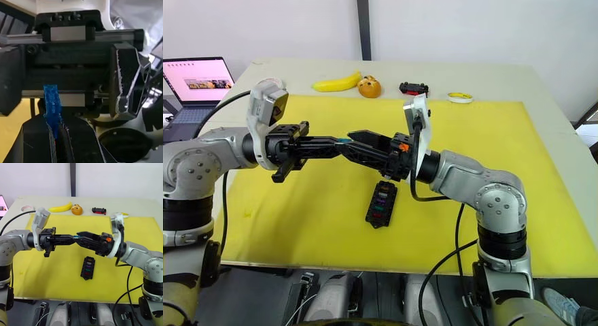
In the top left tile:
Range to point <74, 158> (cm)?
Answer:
6.9cm
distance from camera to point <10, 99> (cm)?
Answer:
12.9cm
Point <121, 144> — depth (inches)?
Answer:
14.1in
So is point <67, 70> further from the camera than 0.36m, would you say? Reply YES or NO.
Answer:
NO
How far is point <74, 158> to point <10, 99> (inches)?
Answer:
2.7in
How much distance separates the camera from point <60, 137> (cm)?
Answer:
7.8cm
